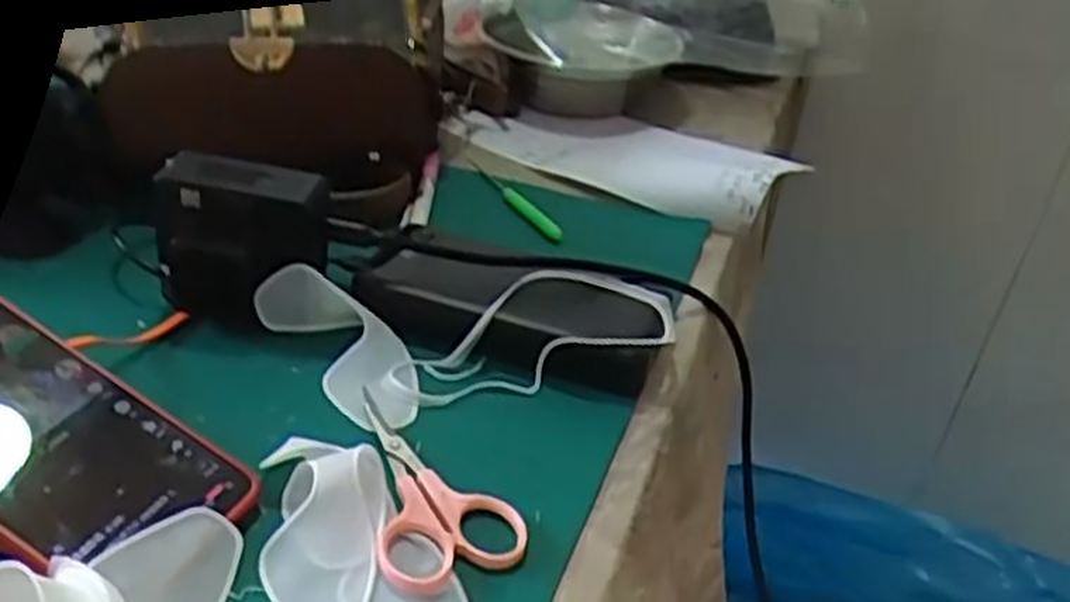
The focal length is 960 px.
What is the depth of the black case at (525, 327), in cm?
46.6
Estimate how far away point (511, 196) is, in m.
0.597
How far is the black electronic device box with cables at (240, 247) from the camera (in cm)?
46.5
